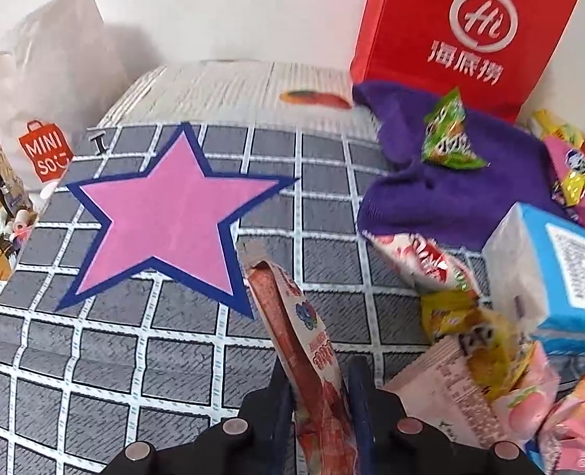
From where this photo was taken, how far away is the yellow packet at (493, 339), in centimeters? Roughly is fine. It's roughly 12 cm from the lens.
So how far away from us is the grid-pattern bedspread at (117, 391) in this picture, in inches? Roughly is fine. 5 in from the camera.
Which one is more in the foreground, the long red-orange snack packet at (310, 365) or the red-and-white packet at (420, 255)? The long red-orange snack packet, it seems.
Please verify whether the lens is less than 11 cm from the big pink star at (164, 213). no
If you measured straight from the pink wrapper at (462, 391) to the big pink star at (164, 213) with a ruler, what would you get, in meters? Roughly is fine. roughly 0.21 m
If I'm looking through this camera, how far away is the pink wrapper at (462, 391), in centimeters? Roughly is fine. Maybe 12 cm.
